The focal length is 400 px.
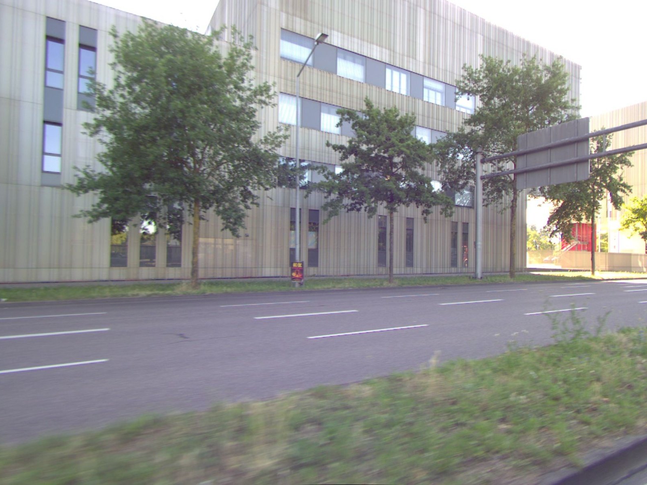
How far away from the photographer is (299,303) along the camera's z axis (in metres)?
12.0

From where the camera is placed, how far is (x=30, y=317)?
30.4 feet

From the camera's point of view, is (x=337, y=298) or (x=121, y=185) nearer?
(x=337, y=298)

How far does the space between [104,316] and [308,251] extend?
17.2 m

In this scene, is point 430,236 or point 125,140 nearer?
point 125,140

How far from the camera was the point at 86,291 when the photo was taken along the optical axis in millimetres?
13965

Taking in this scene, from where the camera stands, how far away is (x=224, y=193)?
16412 millimetres

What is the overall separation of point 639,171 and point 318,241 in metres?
54.6

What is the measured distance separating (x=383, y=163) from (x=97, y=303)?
15.1 meters

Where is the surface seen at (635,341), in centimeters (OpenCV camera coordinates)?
(417, 127, 505)

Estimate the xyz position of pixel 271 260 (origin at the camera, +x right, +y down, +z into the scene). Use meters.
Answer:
(-3.16, 1.05, 25.05)

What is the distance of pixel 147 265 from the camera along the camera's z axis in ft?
71.3

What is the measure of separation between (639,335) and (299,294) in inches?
434

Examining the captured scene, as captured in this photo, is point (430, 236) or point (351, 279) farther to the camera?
point (430, 236)

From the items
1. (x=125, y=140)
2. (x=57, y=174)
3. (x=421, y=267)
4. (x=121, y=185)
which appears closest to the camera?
(x=125, y=140)

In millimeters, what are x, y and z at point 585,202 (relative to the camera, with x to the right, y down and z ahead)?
(21693, -3173, 31566)

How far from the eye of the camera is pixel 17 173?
19309mm

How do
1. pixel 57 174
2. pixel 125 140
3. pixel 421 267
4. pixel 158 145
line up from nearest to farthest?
pixel 158 145 → pixel 125 140 → pixel 57 174 → pixel 421 267

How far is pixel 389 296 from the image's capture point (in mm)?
14063

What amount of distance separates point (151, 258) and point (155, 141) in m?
10.3

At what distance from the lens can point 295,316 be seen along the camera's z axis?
30.6ft

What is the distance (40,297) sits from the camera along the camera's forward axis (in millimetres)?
12795

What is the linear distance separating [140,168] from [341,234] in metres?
15.5
